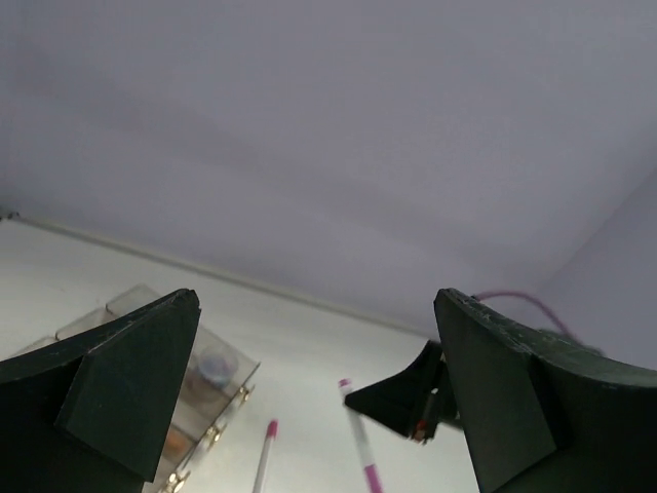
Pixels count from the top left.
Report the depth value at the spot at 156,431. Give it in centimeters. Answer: Estimated at 11.6 cm.
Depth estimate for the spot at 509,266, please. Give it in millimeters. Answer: Its depth is about 1009 mm.
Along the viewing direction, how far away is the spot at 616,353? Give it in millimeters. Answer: Roughly 863 mm.
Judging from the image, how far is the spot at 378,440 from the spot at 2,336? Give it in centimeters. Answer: That's roughly 57.2 cm.
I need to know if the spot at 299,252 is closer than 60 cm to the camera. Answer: No
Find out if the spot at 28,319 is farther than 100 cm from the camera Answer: No
